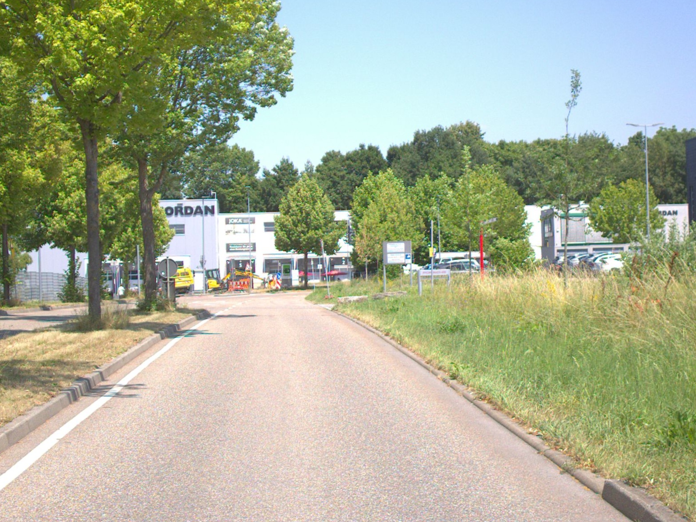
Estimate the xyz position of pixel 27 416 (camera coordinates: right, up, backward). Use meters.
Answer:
(-2.73, -1.31, -13.10)

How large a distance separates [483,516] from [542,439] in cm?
328

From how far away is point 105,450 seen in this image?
11832 mm

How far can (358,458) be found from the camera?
11.2m

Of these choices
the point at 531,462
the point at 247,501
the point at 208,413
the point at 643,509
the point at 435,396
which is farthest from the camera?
the point at 435,396

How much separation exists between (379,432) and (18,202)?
42.0 m

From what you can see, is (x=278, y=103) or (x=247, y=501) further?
(x=278, y=103)

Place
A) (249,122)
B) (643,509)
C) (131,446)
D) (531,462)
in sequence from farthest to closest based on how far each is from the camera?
(249,122), (131,446), (531,462), (643,509)

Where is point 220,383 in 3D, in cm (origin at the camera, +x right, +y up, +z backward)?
(-148, -141, -1785)

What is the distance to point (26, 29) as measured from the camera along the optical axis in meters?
26.9

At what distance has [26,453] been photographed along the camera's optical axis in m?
11.6

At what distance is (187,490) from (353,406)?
5363 mm

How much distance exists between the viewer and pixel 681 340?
14351mm

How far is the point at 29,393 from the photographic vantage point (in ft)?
48.8

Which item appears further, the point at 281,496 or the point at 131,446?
the point at 131,446

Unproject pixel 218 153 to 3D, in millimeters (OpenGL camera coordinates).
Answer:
(-3383, 2792, -40386)

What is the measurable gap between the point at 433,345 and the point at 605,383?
9408 mm

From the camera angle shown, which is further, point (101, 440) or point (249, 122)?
point (249, 122)

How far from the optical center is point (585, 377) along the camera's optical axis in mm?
14523

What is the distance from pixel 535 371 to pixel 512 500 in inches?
282

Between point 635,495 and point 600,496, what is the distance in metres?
0.77

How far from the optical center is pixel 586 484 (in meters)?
9.80

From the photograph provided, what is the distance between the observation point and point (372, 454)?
11416 millimetres
